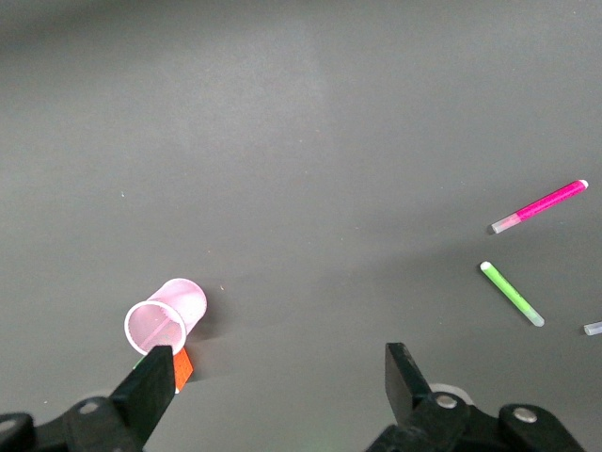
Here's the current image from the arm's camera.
[request] Of the surface at (403, 284) and the surface at (335, 14), which sits deeper in the scene?
[reply] The surface at (403, 284)
[request] What's the extra depth of the surface at (17, 313) beyond the surface at (553, 182) in cm?
[reply] 13.3 centimeters
[request] How far does the camera sit from the surface at (500, 45) in cm?
[reply] 46.7 centimeters
[request] How far is the surface at (342, 135) from where the picture was taken in cm?
[reply] 51.2 centimeters
[request] Need depth of the surface at (250, 22) from the camera. Measure in cm.
[reply] 48.7 centimeters
[request] I'm wondering how far the surface at (553, 182) is from the surface at (403, 284). Measure in cm.
[reply] 25.2 centimeters
